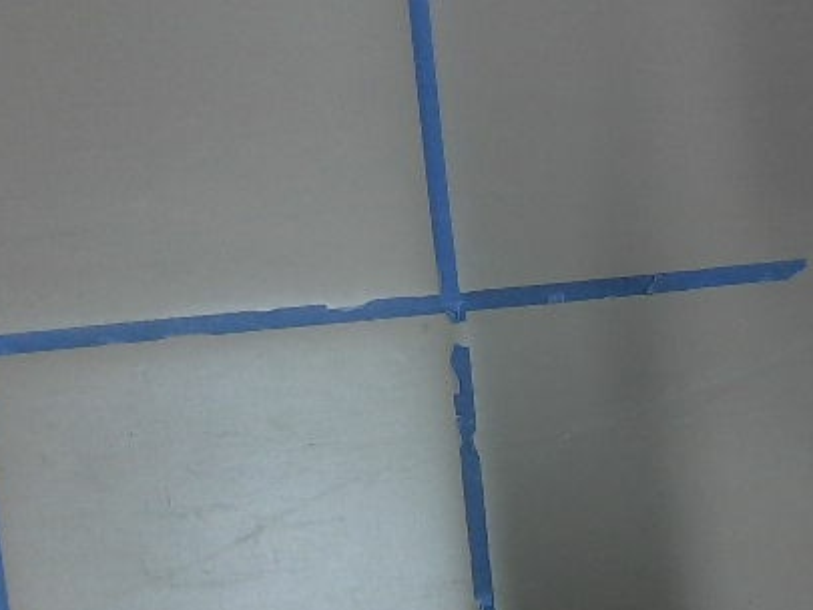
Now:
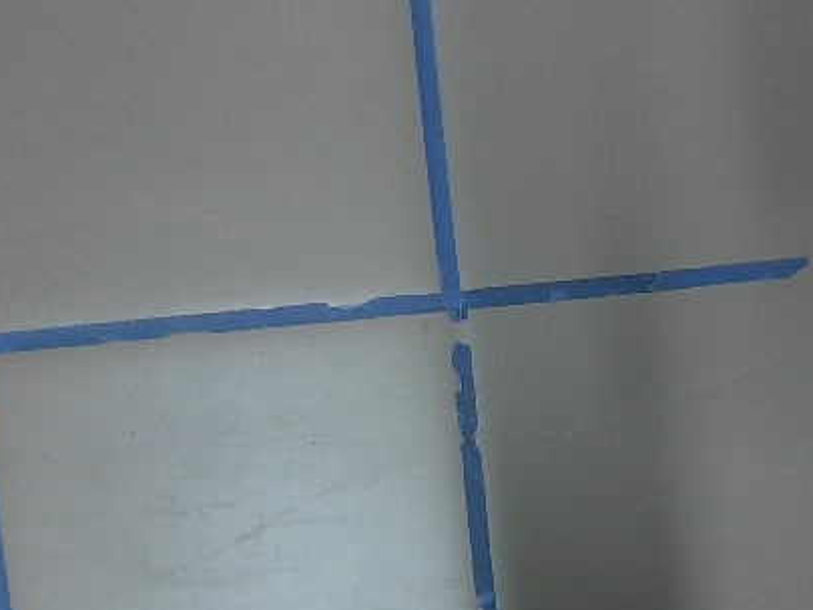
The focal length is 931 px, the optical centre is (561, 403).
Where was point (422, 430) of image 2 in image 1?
[421, 432]
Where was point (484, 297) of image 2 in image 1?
[483, 299]
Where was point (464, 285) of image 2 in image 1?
[463, 287]
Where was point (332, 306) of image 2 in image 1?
[330, 307]
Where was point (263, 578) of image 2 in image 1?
[262, 580]
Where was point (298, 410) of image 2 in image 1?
[296, 412]
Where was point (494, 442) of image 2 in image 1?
[493, 444]
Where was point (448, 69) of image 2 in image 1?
[447, 70]
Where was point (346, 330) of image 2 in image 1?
[344, 331]
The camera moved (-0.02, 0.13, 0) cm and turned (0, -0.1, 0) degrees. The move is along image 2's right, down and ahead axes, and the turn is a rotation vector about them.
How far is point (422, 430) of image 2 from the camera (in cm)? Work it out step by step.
In image 1: (421, 432)
Lens distortion: small
Without the rotation = (421, 432) rotated by (0, 0.1, 0) degrees = (423, 432)
Shift in y = 432 − 430 = 2 px, too small to triangulate
Estimated depth ≈ 48.1 cm
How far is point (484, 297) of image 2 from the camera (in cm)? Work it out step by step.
In image 1: (483, 299)
Lens distortion: small
Without the rotation = (483, 299) rotated by (0, 0.1, 0) degrees = (485, 299)
Shift in y = 299 − 297 = 2 px, too small to triangulate
Estimated depth ≈ 47.9 cm
